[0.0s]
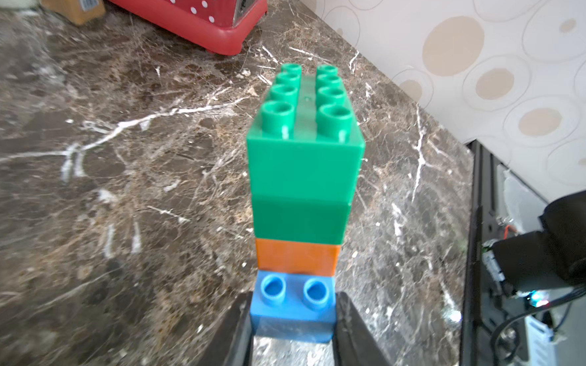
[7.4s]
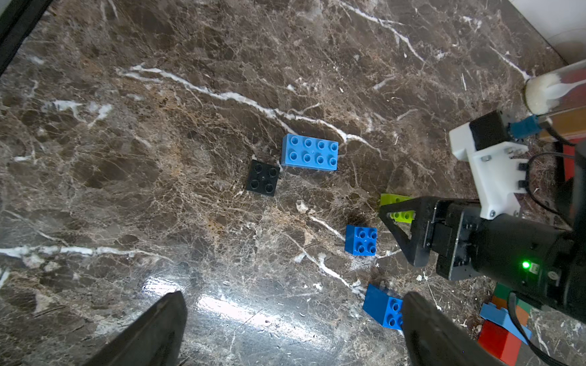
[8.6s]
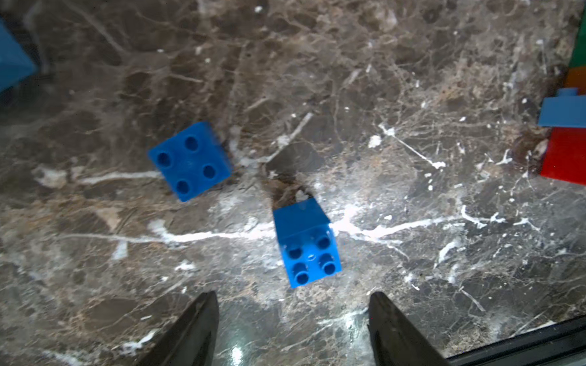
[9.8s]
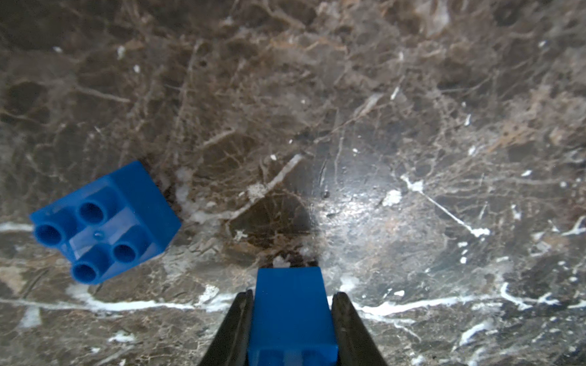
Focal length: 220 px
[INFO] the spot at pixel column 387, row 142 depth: 9.8 centimetres.
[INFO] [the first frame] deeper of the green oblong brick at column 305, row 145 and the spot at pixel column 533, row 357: The spot at pixel column 533, row 357.
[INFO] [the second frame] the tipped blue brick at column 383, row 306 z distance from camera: 26.1 centimetres.
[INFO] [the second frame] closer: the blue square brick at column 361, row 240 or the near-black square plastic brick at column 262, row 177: The near-black square plastic brick.
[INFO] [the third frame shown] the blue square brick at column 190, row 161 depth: 12.0 centimetres.
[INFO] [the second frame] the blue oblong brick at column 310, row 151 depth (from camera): 25.2 centimetres.
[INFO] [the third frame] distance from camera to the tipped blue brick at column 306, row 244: 12.3 centimetres.
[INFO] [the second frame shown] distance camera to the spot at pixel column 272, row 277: 25.6 centimetres.
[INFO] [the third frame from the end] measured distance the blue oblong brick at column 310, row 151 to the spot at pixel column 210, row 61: 14.3 centimetres.
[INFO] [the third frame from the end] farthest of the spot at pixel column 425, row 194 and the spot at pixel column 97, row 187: The spot at pixel column 425, row 194.
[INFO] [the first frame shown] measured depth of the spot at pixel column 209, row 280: 17.8 centimetres.
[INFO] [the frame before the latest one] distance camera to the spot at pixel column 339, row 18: 13.1 centimetres.
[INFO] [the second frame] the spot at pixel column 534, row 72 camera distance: 41.6 centimetres.
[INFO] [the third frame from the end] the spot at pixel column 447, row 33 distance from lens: 35.0 centimetres.
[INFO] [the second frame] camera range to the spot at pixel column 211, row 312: 23.5 centimetres.
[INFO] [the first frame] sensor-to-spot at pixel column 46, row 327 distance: 13.2 centimetres.
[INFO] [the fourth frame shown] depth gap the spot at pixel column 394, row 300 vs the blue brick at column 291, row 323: 4.8 centimetres.
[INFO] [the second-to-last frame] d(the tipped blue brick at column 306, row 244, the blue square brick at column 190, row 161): 7.6 centimetres.
